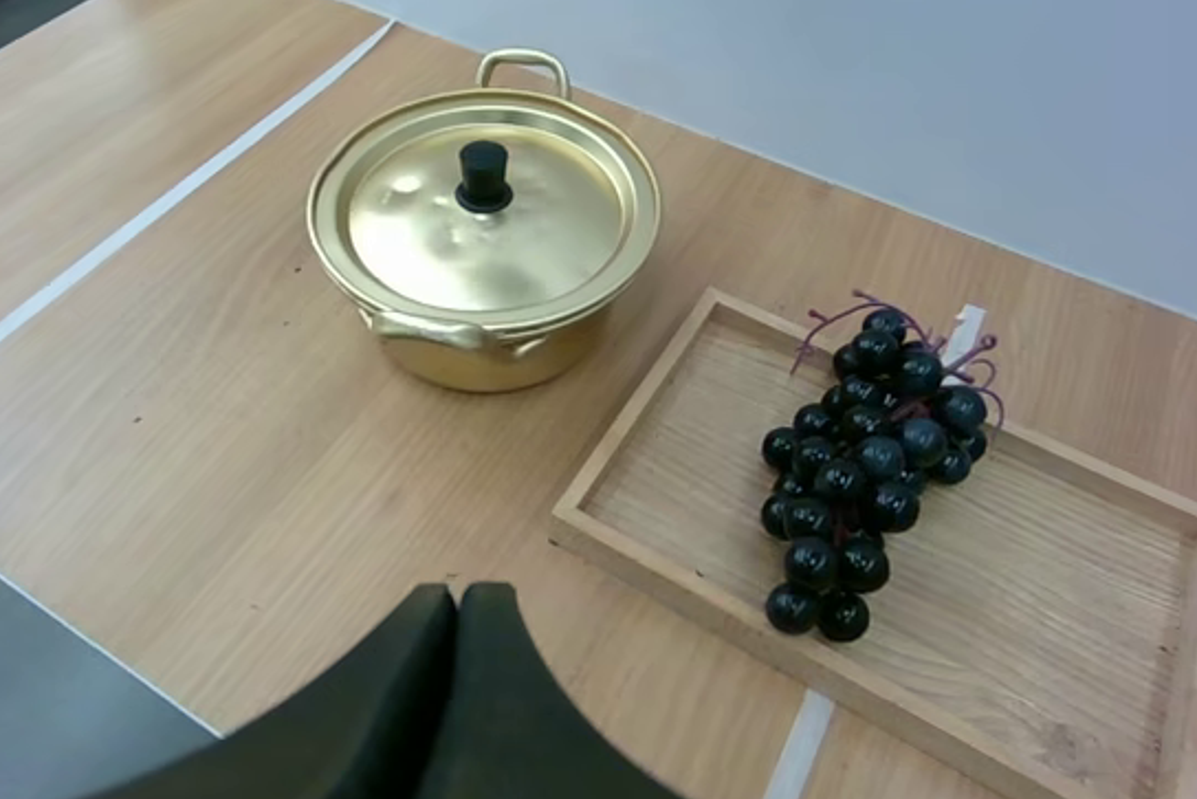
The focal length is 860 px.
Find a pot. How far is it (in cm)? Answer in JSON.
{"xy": [482, 252], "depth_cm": 39.1}
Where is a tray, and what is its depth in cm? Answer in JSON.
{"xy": [1081, 738], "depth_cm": 33.2}
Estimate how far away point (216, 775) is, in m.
0.063
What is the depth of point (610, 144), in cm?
43.9
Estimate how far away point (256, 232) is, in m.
0.502
